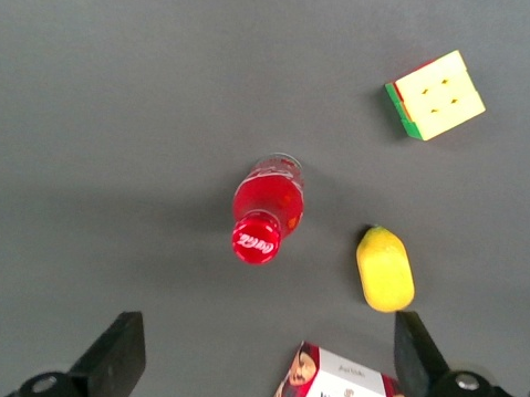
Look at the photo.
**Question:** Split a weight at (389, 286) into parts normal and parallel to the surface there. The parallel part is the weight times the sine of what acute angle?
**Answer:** roughly 4 degrees

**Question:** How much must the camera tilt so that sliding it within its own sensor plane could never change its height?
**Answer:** roughly 14 degrees

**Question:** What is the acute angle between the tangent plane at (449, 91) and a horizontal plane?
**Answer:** roughly 1 degree

